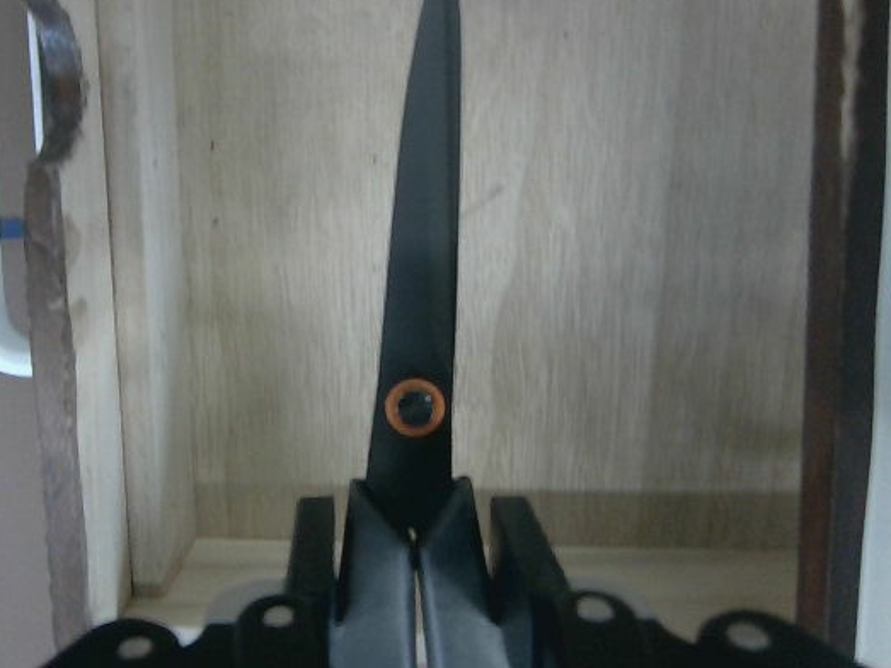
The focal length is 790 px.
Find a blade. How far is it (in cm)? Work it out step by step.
Pixel: (408, 481)
Endpoints: (407, 527), (422, 2)
Size in the image = √((422 - 407)² + (527 - 2)²) = 525 px
Physical size ≈ 9.6 cm
Distance = focal length · physical size / size in the image = 790 · 9.6 / 525 = 14.4 cm
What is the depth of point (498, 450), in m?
0.265
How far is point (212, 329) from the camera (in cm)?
26.5
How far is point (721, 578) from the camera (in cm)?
25.2
